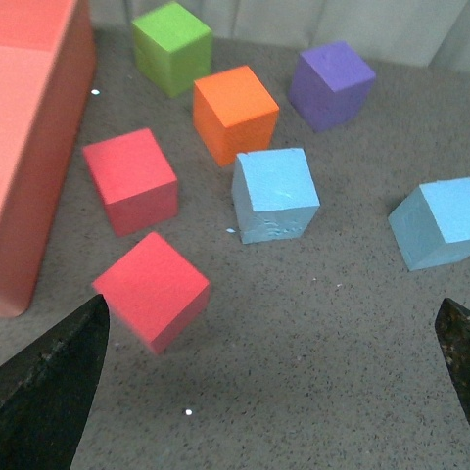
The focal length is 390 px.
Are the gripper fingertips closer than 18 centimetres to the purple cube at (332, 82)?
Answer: nope
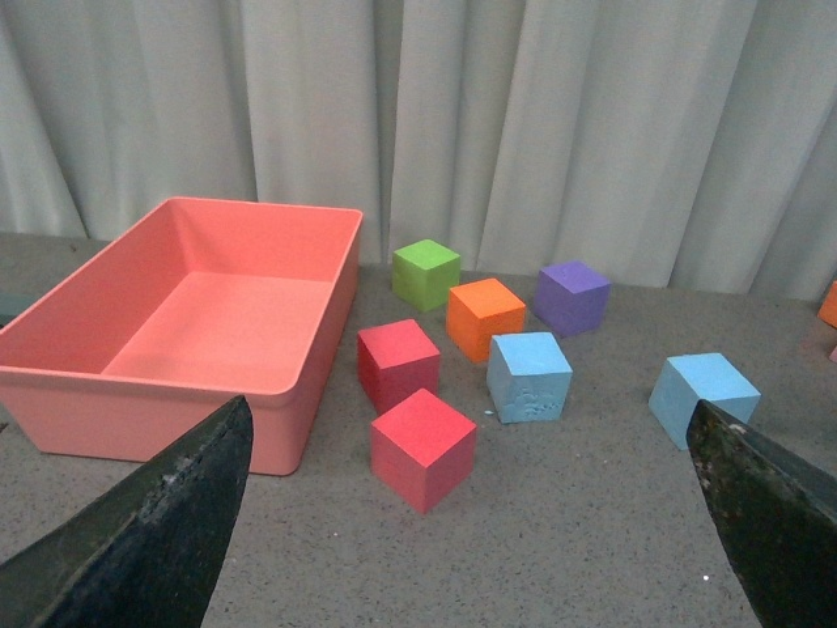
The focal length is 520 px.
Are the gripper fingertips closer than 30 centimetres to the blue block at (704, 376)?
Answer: nope
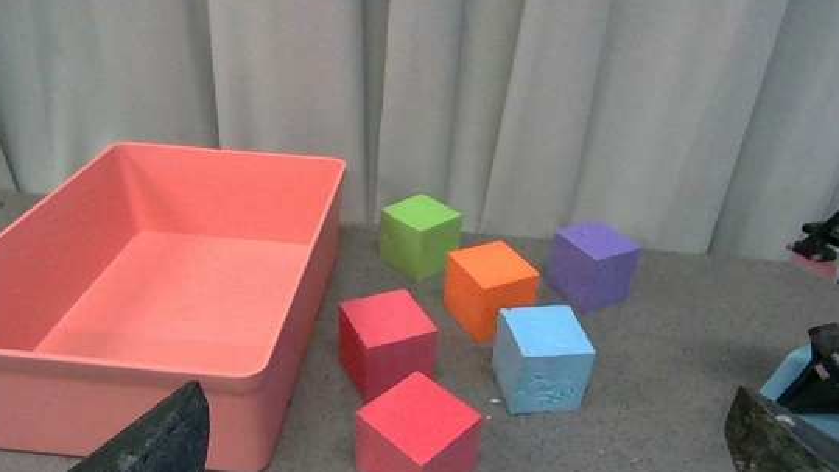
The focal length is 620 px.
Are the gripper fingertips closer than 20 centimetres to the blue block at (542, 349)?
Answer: nope
